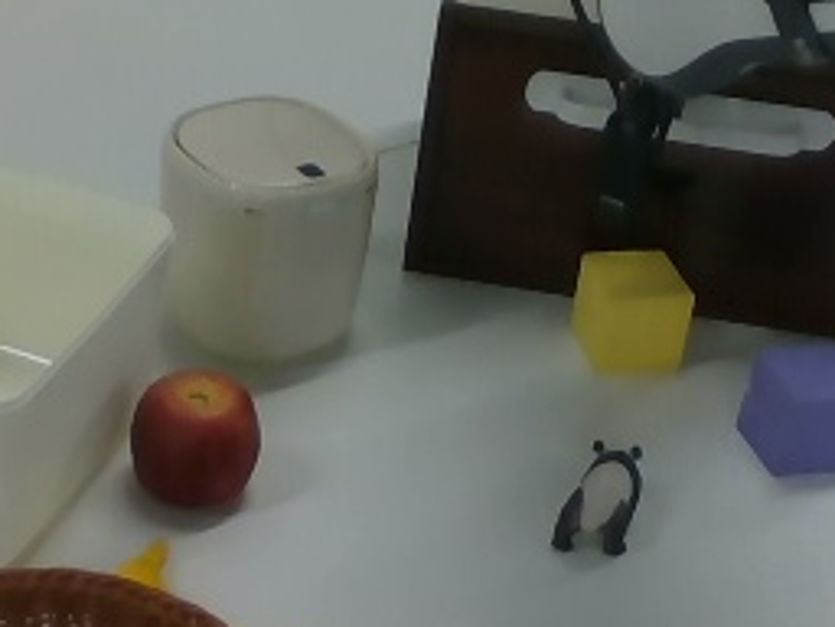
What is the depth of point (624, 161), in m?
1.206
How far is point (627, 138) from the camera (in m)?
1.193
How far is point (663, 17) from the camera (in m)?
0.979
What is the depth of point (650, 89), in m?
1.198
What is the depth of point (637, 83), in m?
1.200
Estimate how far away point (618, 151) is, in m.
1.203
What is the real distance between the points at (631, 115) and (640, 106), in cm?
1.2
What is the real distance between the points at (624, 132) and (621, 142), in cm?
0.8
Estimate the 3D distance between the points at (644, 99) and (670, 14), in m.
0.229
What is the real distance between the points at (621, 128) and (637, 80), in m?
0.033
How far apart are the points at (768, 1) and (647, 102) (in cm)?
27.5
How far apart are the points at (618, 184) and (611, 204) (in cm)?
4.0
